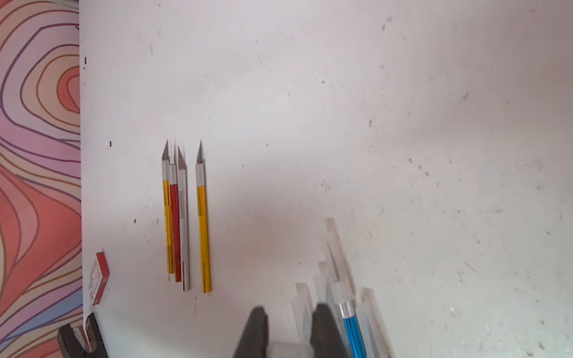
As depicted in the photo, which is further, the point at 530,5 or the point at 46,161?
the point at 46,161

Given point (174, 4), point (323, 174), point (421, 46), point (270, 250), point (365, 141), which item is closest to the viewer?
point (421, 46)

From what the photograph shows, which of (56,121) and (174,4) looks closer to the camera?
(174,4)

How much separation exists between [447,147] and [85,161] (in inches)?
24.69

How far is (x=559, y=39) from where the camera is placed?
0.472 feet

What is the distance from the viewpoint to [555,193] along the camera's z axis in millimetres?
152

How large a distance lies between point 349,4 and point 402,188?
117 millimetres

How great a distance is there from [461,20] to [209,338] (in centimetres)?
32.9

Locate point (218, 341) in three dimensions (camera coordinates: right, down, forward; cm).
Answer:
(-6.2, 13.5, 34.5)

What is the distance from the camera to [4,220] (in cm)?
62.4

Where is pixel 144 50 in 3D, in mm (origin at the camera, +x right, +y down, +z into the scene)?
(-187, -159, 447)

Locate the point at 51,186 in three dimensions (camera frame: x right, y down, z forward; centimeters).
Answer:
(-43.7, 0.8, 66.9)

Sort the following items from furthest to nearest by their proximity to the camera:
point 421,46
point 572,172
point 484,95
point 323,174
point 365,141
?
point 323,174 > point 365,141 > point 421,46 > point 484,95 > point 572,172

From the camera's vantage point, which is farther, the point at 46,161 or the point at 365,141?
the point at 46,161

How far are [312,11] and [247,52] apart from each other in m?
0.08

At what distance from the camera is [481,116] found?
169 mm

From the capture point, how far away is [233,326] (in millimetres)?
327

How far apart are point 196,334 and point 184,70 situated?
0.25 metres

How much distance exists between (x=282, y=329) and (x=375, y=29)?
0.21 meters

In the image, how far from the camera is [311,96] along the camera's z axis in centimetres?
24.7

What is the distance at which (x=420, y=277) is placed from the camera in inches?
7.90

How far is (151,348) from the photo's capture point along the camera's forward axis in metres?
0.45

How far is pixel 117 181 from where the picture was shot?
516mm
